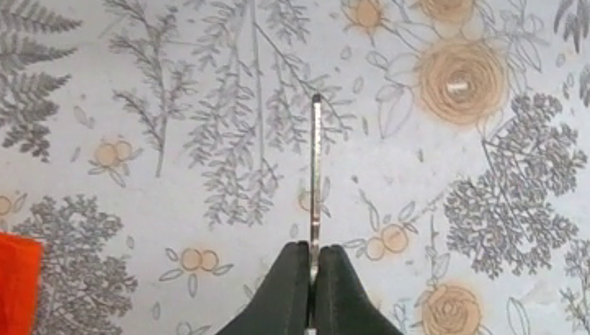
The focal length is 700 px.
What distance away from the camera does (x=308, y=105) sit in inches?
12.59

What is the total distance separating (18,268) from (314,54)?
0.514 ft

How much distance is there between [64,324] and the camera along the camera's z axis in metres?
0.318

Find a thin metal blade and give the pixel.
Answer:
(316, 162)

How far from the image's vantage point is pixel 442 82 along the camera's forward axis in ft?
1.043

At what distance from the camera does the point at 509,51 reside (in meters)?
0.317

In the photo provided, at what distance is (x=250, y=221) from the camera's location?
31.7 cm

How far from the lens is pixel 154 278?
318mm

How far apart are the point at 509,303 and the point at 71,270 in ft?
0.646

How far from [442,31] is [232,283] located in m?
0.148

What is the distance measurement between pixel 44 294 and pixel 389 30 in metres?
0.196

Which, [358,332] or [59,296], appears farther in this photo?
[59,296]

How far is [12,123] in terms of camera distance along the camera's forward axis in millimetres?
324

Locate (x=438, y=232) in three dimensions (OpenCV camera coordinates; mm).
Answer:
(65, 29, 314)

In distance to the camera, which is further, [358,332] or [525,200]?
[525,200]

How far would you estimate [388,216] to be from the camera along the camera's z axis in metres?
0.315

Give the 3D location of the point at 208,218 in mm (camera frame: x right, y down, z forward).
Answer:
(-38, 23, 318)
